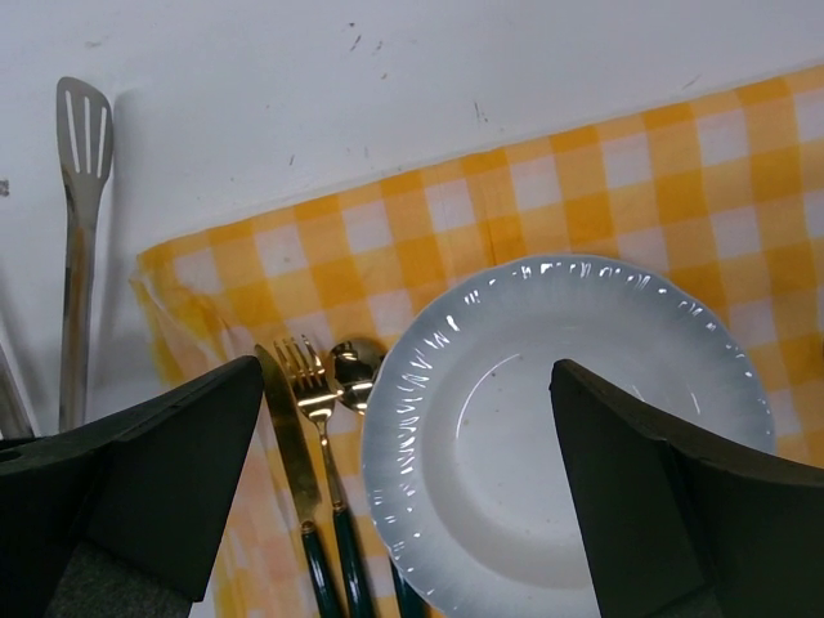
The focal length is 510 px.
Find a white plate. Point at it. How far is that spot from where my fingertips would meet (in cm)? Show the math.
Where the fingertips would meet: at (403, 370), depth: about 14.9 cm
White plate: at (468, 488), depth: about 28.8 cm
Forward = object depth - fingertip depth = 28.8 - 14.9 = 13.9 cm
Right of the fingertips: about 3.1 cm
Down from the fingertips: about 8.5 cm
Distance = sqrt(forward^2 + right^2 + down^2) = sqrt(13.9^2 + 3.1^2 + 8.5^2) = 16.6 cm
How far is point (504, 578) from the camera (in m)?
0.268
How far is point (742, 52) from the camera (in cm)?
28.2
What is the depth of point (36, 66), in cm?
32.0
